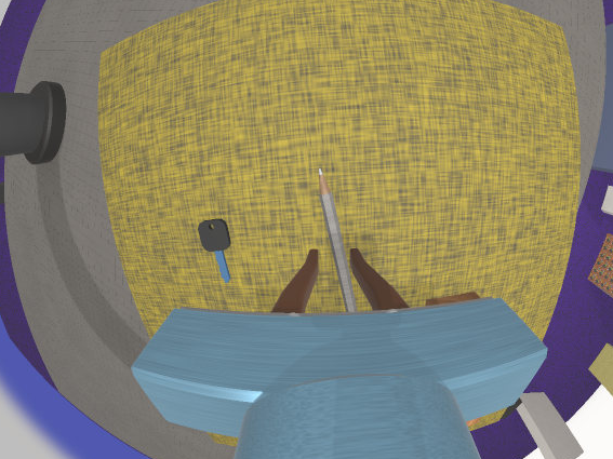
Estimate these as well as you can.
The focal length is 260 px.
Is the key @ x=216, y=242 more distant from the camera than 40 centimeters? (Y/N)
N
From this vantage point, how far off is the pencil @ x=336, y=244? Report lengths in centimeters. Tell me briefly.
16.1 centimeters or so.
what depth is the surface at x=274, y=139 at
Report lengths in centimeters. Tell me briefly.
Maybe 15.3 centimeters.
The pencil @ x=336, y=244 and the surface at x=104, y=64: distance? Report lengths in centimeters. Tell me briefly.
~25.1 centimeters
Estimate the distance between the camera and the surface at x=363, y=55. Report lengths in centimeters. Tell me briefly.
Roughly 13.2 centimeters.
